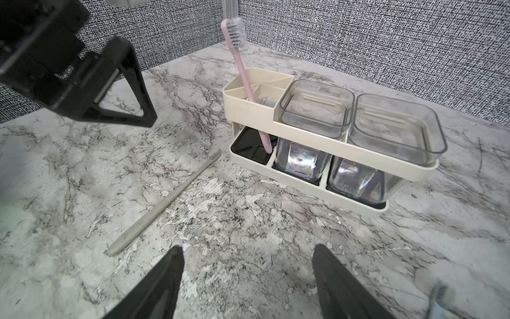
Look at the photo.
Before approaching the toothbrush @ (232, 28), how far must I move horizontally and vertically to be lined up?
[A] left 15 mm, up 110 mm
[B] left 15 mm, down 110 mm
[A] left 15 mm, up 110 mm

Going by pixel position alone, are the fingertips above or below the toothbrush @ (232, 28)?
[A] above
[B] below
[B] below

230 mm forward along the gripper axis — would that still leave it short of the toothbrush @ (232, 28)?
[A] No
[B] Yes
[A] No

